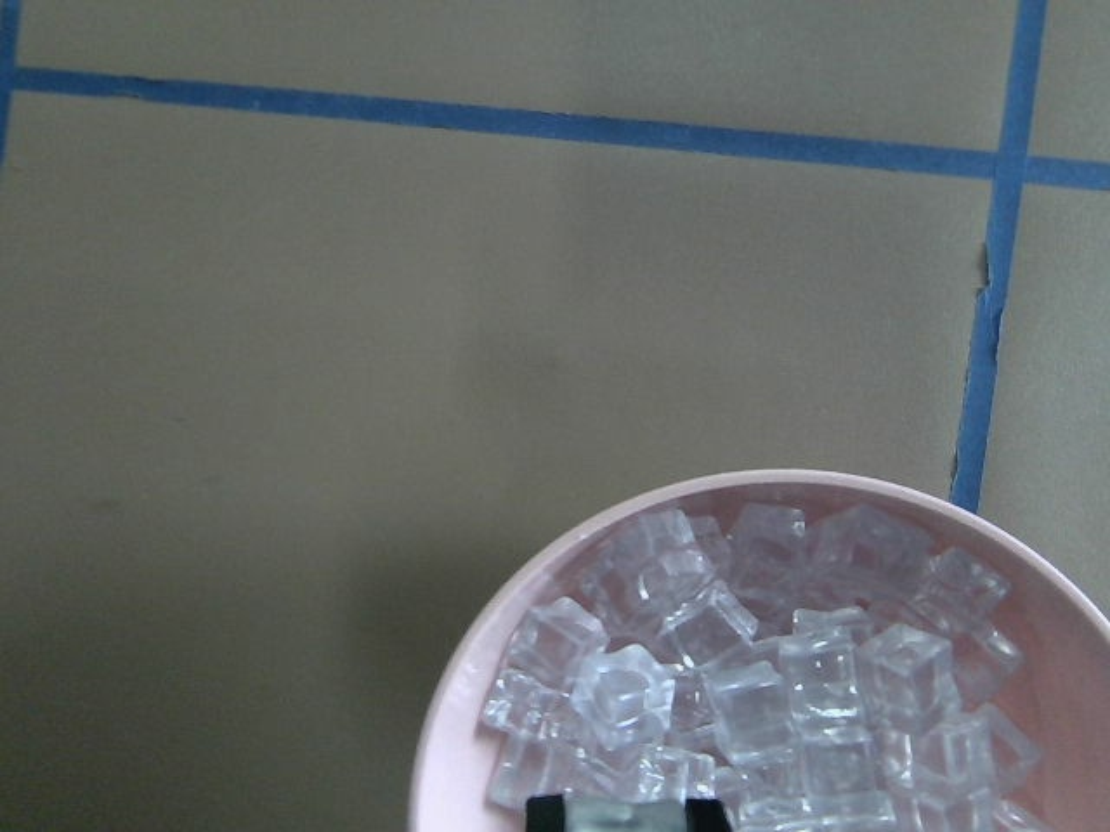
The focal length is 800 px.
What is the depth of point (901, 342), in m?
0.300
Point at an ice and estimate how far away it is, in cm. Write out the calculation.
Location: (557, 633)
Opposite edges: (534, 676), (580, 607)
Size in pixels = sqrt((580 - 534)^2 + (676 - 607)^2) = 83 px
True size: about 2.6 cm
Distance from the camera = focal length * true size / size in pixels = 800 * 2.6 / 83 = 25.1 cm
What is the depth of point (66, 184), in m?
0.337
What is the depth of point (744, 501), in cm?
24.9
